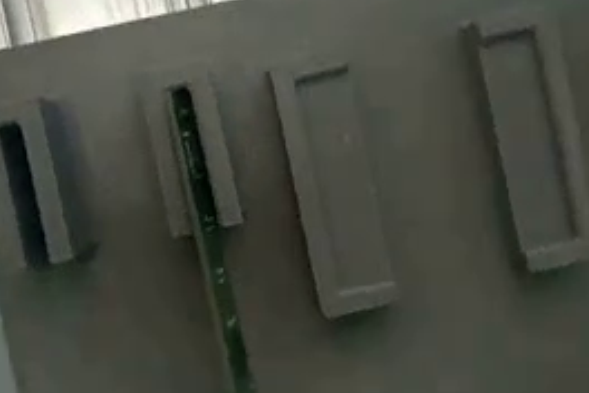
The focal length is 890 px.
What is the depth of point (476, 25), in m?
0.20
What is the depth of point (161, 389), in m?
0.21
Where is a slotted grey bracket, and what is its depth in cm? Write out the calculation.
Location: (518, 52)
Edges: (507, 13), (567, 263)
Span in pixels = √((567 − 507)² + (263 − 13)²) = 257 px
Actual span ≈ 5.8 cm
Depth = focal length × actual span ÷ span in pixels = 890 × 5.8 ÷ 257 = 20.1 cm
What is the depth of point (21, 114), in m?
0.18
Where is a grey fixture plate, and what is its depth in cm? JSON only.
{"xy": [503, 389], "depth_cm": 21.0}
